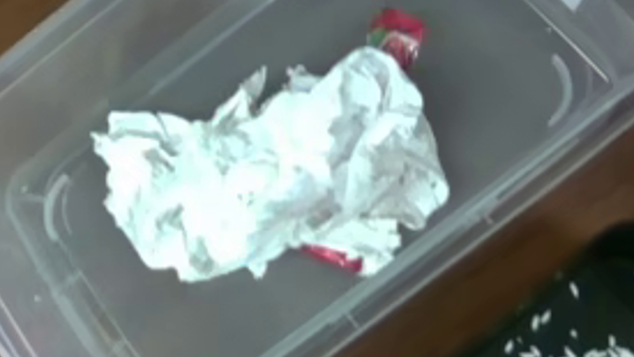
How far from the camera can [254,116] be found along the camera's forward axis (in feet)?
1.33

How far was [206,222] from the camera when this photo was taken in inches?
15.00

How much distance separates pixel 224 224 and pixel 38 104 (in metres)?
0.12

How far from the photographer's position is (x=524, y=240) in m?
0.41

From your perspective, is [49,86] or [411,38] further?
[411,38]

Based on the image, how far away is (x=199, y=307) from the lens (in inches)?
15.73

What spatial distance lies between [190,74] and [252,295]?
137 millimetres

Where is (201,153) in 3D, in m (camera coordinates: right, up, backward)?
(-0.061, 0.013, -0.387)

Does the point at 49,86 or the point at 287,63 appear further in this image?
the point at 287,63

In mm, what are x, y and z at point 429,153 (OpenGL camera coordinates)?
(56, 13, -405)

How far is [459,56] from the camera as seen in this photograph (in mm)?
435

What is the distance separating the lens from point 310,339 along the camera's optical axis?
0.38 metres

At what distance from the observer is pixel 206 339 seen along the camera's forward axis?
395mm

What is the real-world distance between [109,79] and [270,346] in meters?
0.17

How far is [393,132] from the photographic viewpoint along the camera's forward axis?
39.1 centimetres

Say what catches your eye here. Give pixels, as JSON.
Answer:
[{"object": "clear tub", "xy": [24, 180]}]

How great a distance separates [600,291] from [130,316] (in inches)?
9.49
